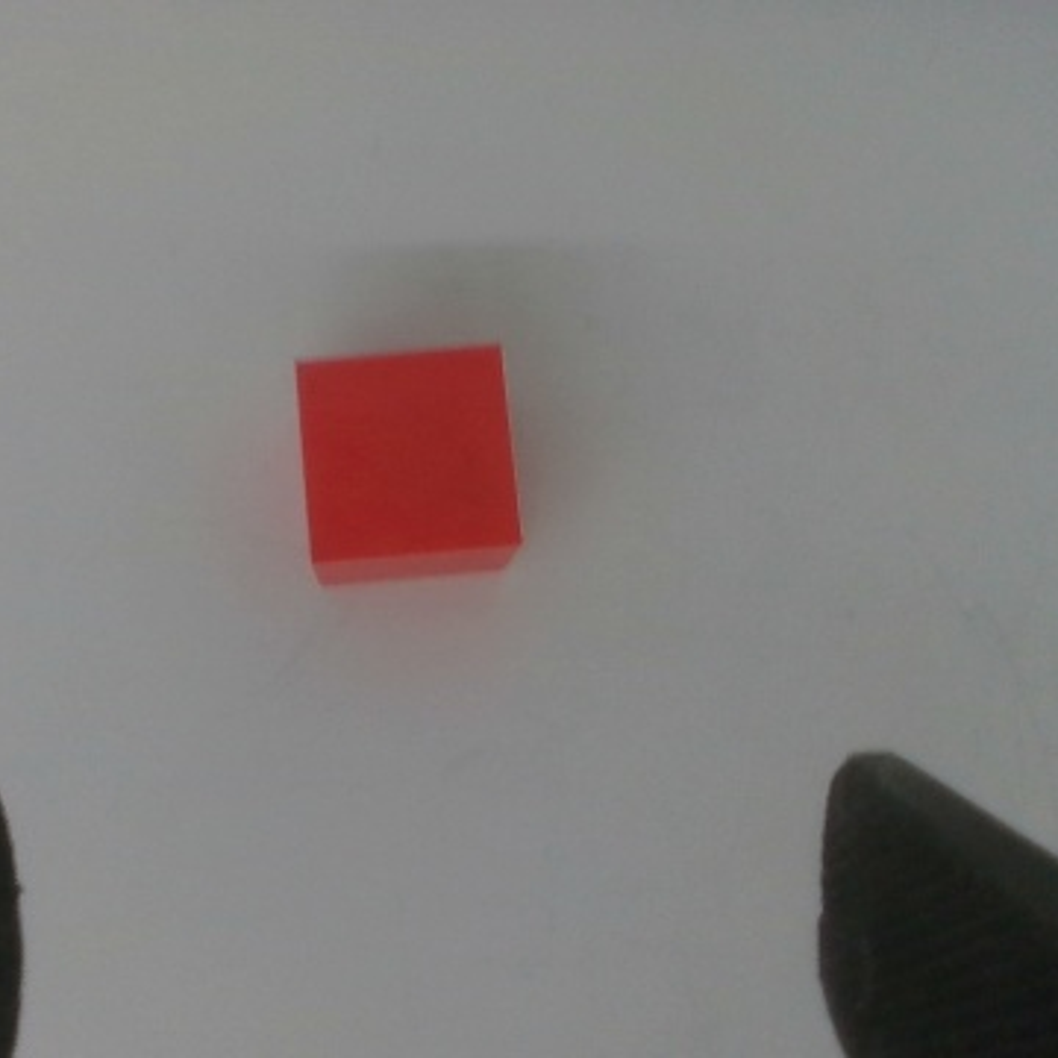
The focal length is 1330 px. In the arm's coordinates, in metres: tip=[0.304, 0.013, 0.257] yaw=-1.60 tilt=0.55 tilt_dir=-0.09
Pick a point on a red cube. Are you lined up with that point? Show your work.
Red cube: at (409, 483)
Where the gripper would land: (388, 815)
Gap right in the image ≈ 0.007 m
Gap up in the image ≈ 0.075 m
Image right, in the arm's axes = (cos(yaw), sin(yaw)) = (cos(-1.60), sin(-1.60)) = (-0.029, -1.000)
Image up, in the arm's axes = (-sin(yaw), cos(yaw)) = (1.000, -0.029)
Move = gap right × image right + gap up × image up = 0.007 × (-0.029, -1.000) + 0.075 × (1.000, -0.029) = (0.075, -0.009) m
New position = tip + move = (0.304, 0.013) + (0.075, -0.009) = (0.379, 0.004) m
Length of the move = √(0.075² + (-0.009)²) = 0.076 m
Lined up (within 0.02 m)? 0.076 ≥ 0.02, so no
